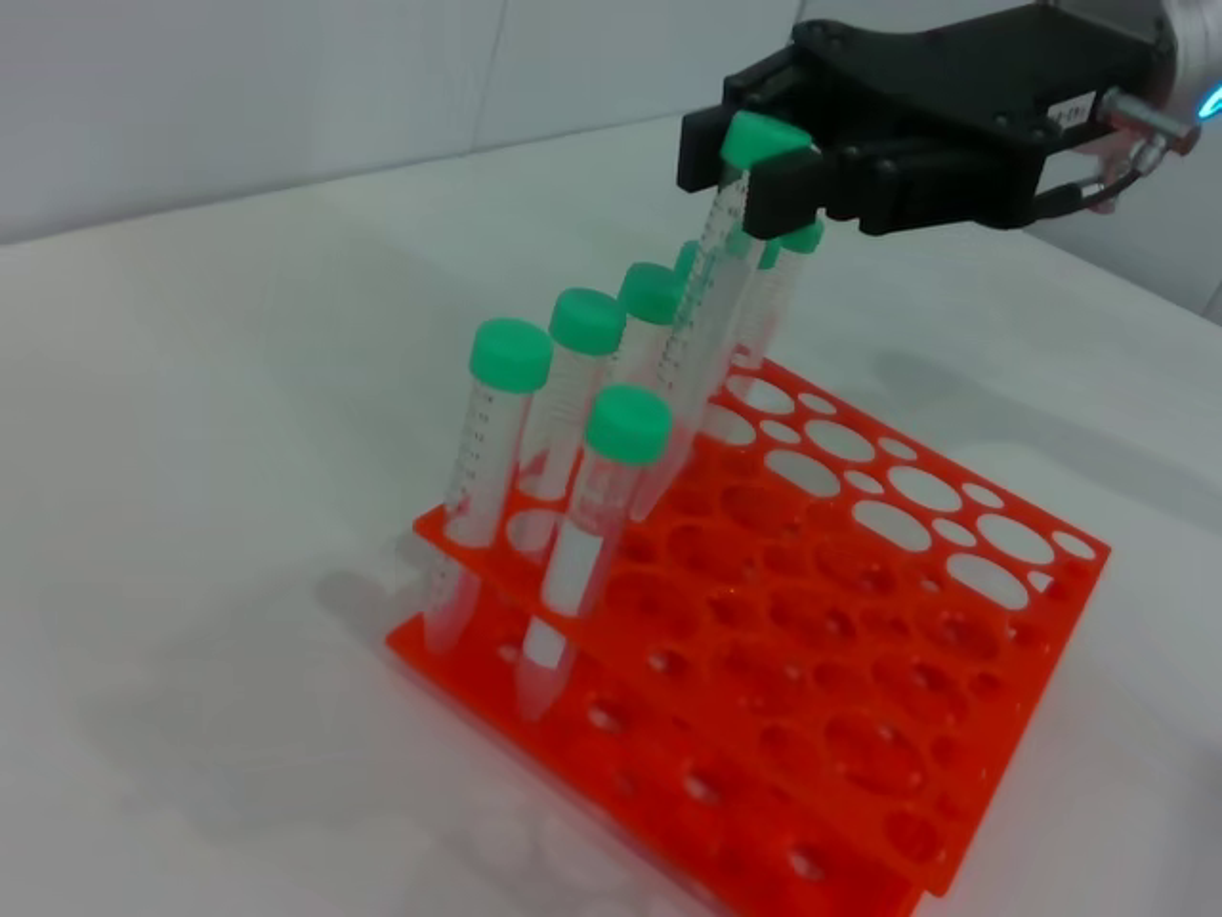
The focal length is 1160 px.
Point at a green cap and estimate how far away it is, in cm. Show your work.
Pixel: (631, 419)
Opposite edges: (590, 415), (670, 435)
Span in pixels = √((670 - 590)² + (435 - 415)²) = 82 px
Real span ≈ 2.0 cm
Depth = focal length × real span / span in pixels = 1160 × 2.0 / 82 = 28.3 cm
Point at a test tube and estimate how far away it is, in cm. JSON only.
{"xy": [510, 354], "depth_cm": 29.2}
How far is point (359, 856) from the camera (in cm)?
30.2
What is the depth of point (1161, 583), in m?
0.535
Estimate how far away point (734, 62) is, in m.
0.929
